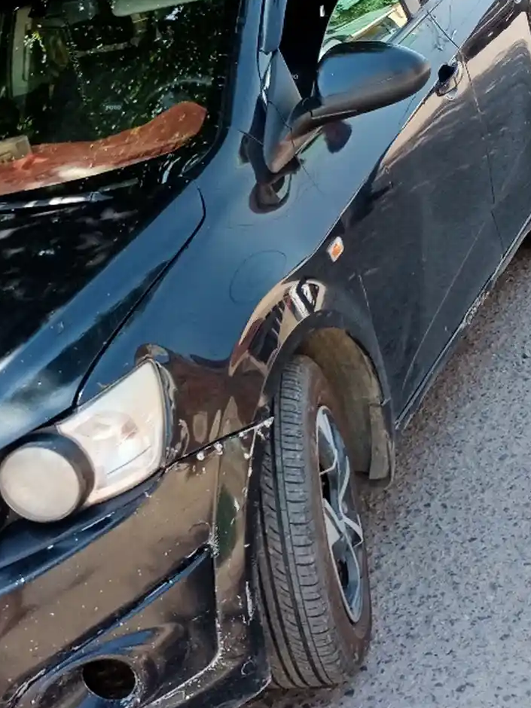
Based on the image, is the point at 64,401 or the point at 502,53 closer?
the point at 64,401

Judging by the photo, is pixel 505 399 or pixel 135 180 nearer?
pixel 135 180

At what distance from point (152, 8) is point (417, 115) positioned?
2.60 feet

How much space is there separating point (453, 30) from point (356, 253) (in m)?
1.24

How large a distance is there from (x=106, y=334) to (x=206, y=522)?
0.40 meters

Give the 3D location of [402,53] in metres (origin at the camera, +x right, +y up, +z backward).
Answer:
(0.33, 0.73, -3.19)

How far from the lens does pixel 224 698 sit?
104 inches

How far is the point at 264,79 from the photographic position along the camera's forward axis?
3.22 metres

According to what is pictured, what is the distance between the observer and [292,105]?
320 centimetres

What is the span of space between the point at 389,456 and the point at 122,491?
1.04 metres

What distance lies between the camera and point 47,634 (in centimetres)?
241

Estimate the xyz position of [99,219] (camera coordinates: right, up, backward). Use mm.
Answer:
(-367, 296, -2892)

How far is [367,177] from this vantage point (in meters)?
3.34

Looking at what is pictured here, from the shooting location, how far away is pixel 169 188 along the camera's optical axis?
2929 millimetres

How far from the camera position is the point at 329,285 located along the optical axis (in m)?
3.04

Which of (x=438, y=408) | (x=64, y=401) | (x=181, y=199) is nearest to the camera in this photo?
(x=64, y=401)

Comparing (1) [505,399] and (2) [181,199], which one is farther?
(1) [505,399]

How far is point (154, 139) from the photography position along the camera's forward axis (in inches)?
125

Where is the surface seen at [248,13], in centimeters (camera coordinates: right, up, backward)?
(-4, 88, -336)

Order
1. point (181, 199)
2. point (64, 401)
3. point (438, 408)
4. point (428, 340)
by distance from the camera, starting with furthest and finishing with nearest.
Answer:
1. point (438, 408)
2. point (428, 340)
3. point (181, 199)
4. point (64, 401)

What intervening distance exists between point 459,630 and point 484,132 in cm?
167

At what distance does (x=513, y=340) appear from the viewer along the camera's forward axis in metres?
4.63

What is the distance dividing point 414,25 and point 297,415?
160 cm
